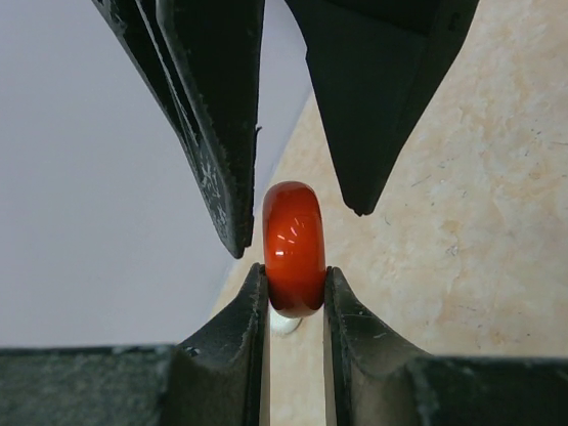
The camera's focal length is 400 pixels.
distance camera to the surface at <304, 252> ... 12.3 cm
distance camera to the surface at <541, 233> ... 28.8 cm
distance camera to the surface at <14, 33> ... 55.9 cm
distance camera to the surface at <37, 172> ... 56.9 cm
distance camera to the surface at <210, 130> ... 9.6 cm
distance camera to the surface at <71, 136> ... 59.2 cm
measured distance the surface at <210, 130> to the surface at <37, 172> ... 57.6 cm
